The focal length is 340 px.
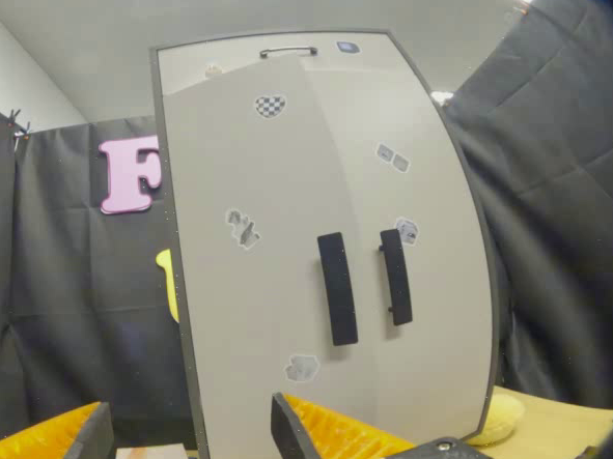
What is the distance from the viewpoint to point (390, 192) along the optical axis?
0.31 meters

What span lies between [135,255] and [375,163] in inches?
29.95

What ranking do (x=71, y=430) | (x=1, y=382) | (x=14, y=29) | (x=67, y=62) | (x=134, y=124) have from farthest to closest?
(x=67, y=62)
(x=14, y=29)
(x=134, y=124)
(x=1, y=382)
(x=71, y=430)

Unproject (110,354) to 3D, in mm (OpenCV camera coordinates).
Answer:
(-509, 403, 730)

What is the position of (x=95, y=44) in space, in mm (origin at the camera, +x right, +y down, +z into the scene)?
(-1214, -1431, 1520)

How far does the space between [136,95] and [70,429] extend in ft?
8.99

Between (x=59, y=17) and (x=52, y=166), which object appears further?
(x=59, y=17)

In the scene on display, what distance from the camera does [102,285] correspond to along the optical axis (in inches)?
30.72

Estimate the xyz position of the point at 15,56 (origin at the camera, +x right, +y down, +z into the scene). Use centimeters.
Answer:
(-161.2, -128.9, 116.4)

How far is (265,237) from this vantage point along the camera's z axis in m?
0.28

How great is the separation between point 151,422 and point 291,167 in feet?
2.84

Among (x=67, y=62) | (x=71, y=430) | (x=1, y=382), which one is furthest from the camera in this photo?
(x=67, y=62)

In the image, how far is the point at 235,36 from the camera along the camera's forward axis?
15.18 inches

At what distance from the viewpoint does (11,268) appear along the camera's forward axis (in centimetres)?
71.1

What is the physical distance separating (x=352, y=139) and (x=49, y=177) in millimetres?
1003

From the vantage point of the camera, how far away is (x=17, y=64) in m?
1.20

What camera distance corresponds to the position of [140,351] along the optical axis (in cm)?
75.5

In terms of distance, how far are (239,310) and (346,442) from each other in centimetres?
19.8

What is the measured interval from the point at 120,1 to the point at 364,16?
54.94 inches

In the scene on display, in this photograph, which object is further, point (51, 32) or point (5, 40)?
point (51, 32)

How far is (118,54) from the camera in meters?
1.68

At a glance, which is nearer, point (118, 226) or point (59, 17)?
point (118, 226)

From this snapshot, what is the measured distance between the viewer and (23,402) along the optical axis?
0.58 metres
